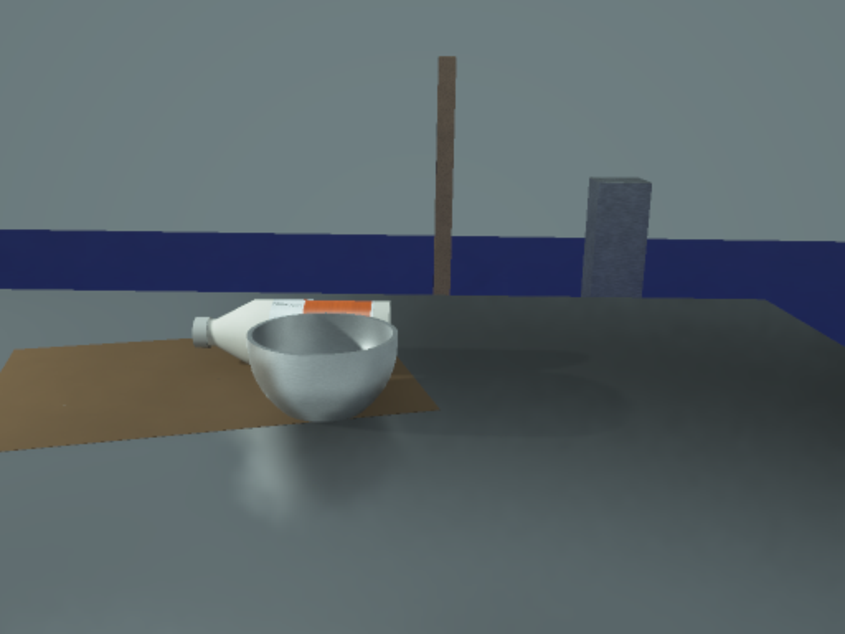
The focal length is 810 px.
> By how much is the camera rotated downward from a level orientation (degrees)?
16
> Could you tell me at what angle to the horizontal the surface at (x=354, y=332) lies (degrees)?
84
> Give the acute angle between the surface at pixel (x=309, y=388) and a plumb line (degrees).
15
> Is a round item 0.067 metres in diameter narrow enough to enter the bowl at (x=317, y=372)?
yes
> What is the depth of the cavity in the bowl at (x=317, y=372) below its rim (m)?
0.060
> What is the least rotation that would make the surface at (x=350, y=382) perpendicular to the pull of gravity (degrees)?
78
